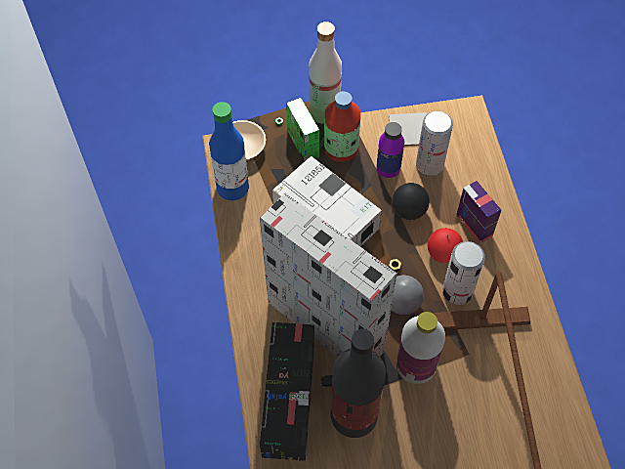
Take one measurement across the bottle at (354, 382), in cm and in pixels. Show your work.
Physical size ≈ 7.2 cm
Edges: (332, 382), (382, 384)
Size in pixels = sqrt((382 - 332)^2 + (384 - 382)^2) = 50 px
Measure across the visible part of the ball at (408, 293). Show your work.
Physical size ≈ 6.3 cm
Edges: (405, 314), (411, 276)
Size in pixels = sqrt((411 - 405)^2 + (314 - 276)^2) = 38 px
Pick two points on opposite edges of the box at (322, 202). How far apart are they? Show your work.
Physical size ≈ 18.0 cm
Edges: (288, 176), (368, 238)
Size in pixels = sqrt((368 - 288)^2 + (238 - 176)^2) = 101 px
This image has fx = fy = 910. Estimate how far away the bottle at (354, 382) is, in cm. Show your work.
Distance from the camera = focal length * physical size / size in pixels = 910 * 7.2 / 50 = 131.0 cm
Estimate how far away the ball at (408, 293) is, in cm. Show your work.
Distance from the camera = focal length * physical size / size in pixels = 910 * 6.3 / 38 = 150.9 cm
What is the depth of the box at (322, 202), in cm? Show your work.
Distance from the camera = focal length * physical size / size in pixels = 910 * 18.0 / 101 = 162.2 cm
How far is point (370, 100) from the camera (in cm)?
293.4
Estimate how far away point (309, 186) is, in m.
1.602
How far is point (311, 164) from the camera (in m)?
1.625
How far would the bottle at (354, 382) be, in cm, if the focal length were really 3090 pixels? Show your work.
Distance from the camera = focal length * physical size / size in pixels = 3090 * 7.2 / 50 = 445.0 cm
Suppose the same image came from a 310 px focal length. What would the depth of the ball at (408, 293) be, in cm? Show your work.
Distance from the camera = focal length * physical size / size in pixels = 310 * 6.3 / 38 = 51.4 cm
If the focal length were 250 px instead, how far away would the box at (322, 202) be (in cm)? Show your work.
Distance from the camera = focal length * physical size / size in pixels = 250 * 18.0 / 101 = 44.6 cm
